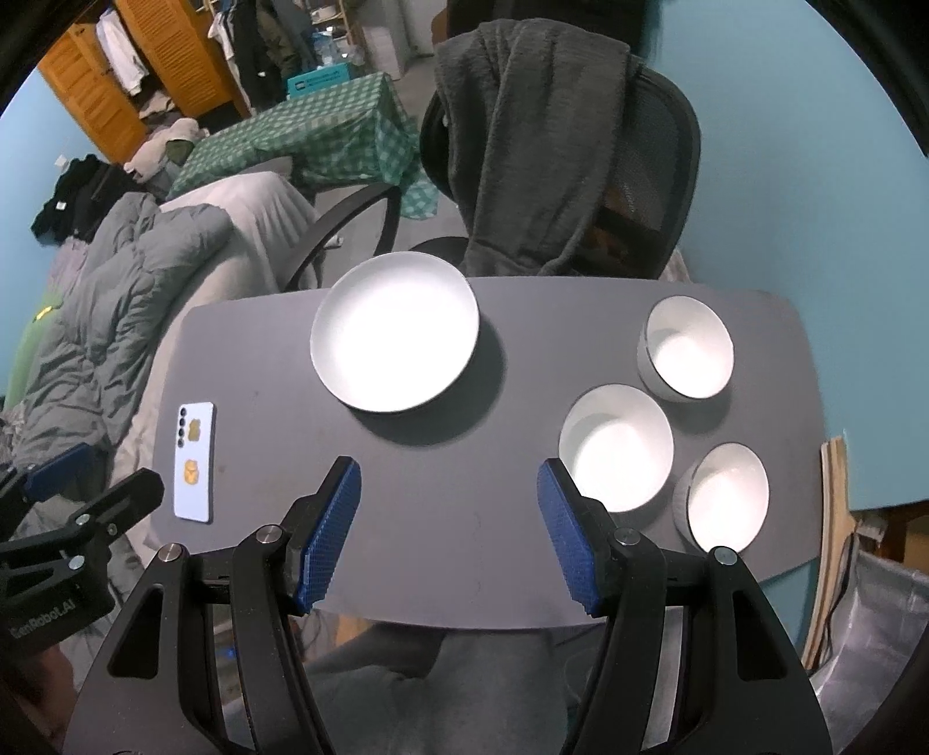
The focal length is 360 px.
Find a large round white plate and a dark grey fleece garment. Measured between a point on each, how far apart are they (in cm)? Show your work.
Large round white plate: at (395, 331), depth ~ 35.3 cm
Dark grey fleece garment: at (534, 139), depth ~ 39.5 cm
Difference across the image ~ 32.1 cm
Depth difference = 39.5 - 35.3 = 4.2 cm
Distance = sqrt(difference across the image**2 + depth difference**2) = sqrt(32.1**2 + 4.2**2) = 32.4 cm
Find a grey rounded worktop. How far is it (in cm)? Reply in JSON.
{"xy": [453, 522], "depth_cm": 31.2}
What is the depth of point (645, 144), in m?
0.321
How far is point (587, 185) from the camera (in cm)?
40.6
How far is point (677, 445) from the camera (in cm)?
30.7
